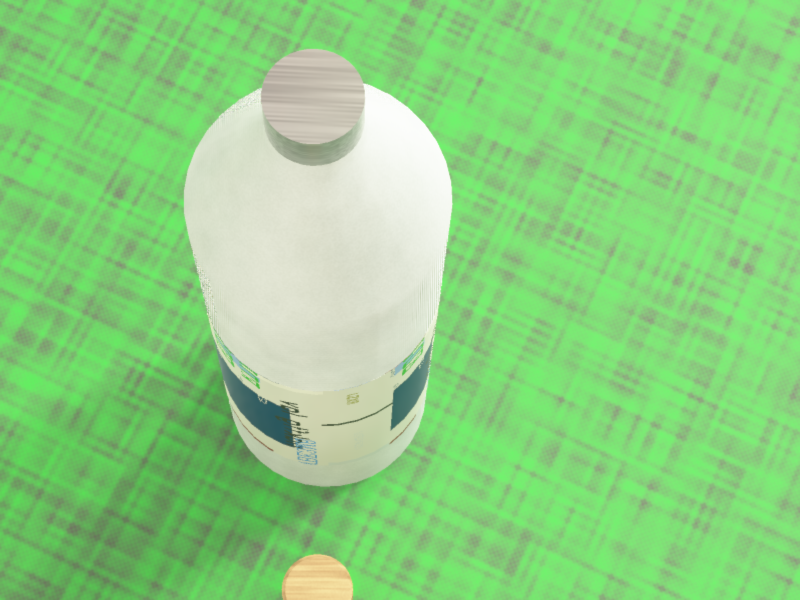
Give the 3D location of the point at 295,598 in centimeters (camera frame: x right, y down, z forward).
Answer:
(-4.0, 11.5, 70.4)

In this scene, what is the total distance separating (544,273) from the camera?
837mm

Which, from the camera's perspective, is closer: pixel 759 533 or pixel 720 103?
pixel 759 533

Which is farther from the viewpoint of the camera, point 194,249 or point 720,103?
point 720,103

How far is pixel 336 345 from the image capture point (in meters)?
0.604

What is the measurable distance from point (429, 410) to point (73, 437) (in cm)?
15.9

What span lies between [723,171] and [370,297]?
32.6cm

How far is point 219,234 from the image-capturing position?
1.888ft

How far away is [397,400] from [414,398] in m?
0.029

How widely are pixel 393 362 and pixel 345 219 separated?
109 millimetres

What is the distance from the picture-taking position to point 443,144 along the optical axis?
85.6 cm

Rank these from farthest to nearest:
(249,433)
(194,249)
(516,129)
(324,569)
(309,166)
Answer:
1. (516,129)
2. (249,433)
3. (324,569)
4. (194,249)
5. (309,166)

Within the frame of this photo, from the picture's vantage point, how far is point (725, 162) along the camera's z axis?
85.7 centimetres

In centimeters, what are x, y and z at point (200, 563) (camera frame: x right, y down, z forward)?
(-8.7, 11.4, 79.1)

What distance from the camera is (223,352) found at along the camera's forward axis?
0.678m

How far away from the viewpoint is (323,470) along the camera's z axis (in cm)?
77.4

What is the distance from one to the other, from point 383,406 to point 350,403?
0.027 meters

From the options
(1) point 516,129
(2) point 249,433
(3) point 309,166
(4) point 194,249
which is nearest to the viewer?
(3) point 309,166

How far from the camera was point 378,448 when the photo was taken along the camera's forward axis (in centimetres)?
76.2

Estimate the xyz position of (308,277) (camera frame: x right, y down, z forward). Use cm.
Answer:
(-2.9, -0.7, 56.8)

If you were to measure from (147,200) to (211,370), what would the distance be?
0.289ft

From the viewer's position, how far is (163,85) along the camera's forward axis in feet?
2.830
